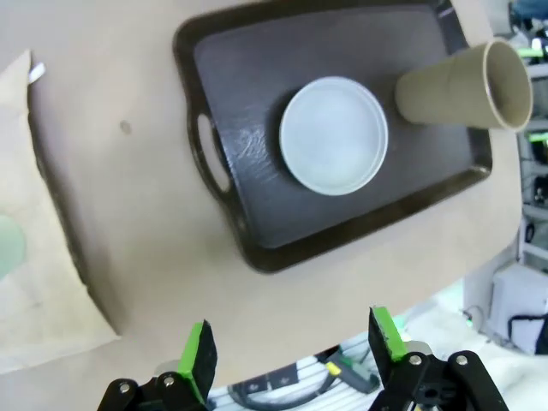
(1) Farther one, the spot at pixel (501, 175) or the tray located at (256, 223)?
Solution: The spot at pixel (501, 175)
(2) Which is closer: the spot at pixel (137, 69), the white bowl located at (334, 135)?
Solution: The spot at pixel (137, 69)
(3) Estimate the distance from the camera to the spot at pixel (349, 186). (in centimeters)
Solution: Around 35.0 cm
(4) camera distance: the spot at pixel (56, 20) less than the spot at pixel (418, 251)?
Solution: Yes
